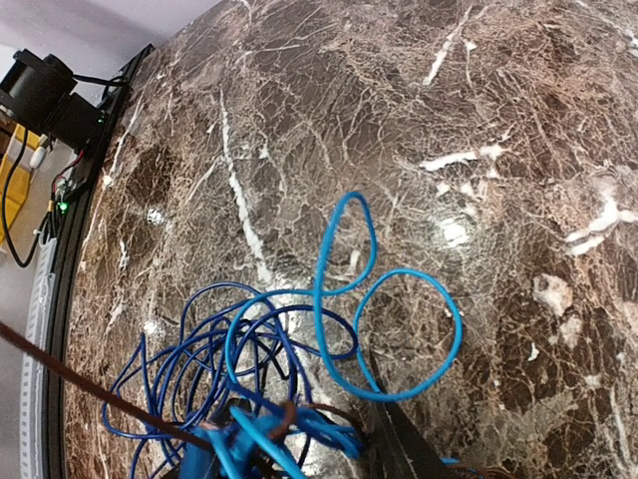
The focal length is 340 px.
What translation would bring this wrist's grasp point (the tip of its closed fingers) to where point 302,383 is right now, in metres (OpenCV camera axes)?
(-0.003, 0.006, 0.038)

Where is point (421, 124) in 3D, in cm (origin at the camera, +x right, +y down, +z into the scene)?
(5.4, -5.7, 15.5)

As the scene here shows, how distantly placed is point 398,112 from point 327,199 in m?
0.059

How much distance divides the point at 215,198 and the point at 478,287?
0.156m

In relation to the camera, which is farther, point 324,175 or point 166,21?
point 166,21

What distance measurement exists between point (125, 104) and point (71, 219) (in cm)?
17.2

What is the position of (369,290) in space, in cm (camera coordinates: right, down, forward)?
(2.4, 2.0, 13.5)

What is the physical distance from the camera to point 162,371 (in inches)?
6.25

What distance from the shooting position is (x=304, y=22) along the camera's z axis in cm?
25.1

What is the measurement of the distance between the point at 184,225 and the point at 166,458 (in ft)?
0.457

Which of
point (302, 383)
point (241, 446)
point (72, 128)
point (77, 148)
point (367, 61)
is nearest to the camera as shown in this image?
point (241, 446)

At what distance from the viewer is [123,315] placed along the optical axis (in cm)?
20.7

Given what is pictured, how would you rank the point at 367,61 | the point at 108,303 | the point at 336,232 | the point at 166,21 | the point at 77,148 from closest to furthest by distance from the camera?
the point at 336,232, the point at 367,61, the point at 108,303, the point at 77,148, the point at 166,21

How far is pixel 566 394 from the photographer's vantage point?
3.31 inches

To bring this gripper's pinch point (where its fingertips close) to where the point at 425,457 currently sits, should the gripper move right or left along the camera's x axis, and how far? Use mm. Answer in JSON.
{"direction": "right", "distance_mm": 25}

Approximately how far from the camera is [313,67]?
0.704ft

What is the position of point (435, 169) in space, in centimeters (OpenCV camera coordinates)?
(5.5, -3.1, 14.2)

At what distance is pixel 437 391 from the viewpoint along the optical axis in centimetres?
10.7

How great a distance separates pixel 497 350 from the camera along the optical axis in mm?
103

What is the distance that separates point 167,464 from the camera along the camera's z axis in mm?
144

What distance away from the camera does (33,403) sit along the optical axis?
0.232 meters

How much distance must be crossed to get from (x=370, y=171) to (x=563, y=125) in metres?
0.096

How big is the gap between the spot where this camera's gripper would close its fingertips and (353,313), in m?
0.050

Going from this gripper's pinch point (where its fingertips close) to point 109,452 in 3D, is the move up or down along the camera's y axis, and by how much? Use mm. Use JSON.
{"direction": "down", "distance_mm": 86}

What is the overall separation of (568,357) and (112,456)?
0.249 metres

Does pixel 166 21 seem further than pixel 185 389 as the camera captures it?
Yes

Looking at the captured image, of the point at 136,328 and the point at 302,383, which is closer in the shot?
the point at 302,383
